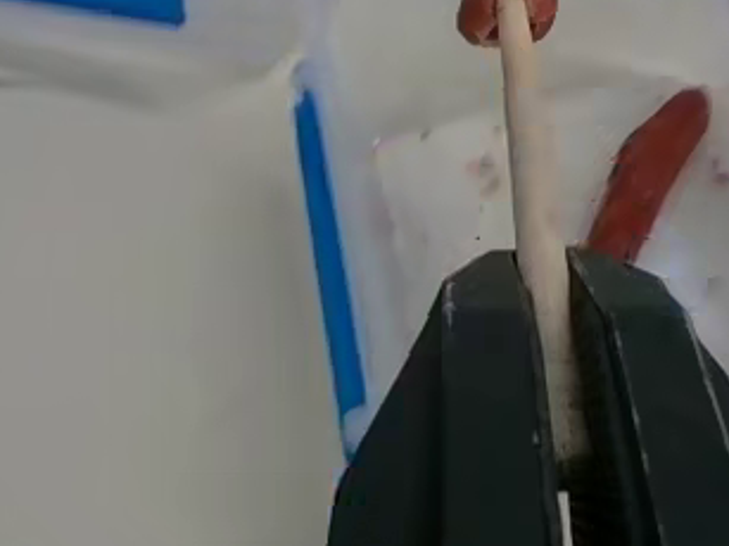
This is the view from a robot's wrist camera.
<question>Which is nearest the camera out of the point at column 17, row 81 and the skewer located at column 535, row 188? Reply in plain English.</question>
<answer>From the camera's viewpoint, the closer of the point at column 17, row 81 and the skewer located at column 535, row 188 is the skewer located at column 535, row 188.</answer>
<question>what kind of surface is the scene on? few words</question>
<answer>a whitish surface with blue strips</answer>
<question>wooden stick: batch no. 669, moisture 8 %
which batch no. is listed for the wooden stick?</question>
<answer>batch no. 669</answer>
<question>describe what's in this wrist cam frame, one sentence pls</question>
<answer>A dark gripper holds a pale wooden stick with a reddish-brown piece on its far end, above a whitish surface with another long reddish piece lying on it and blue strips to the left.</answer>
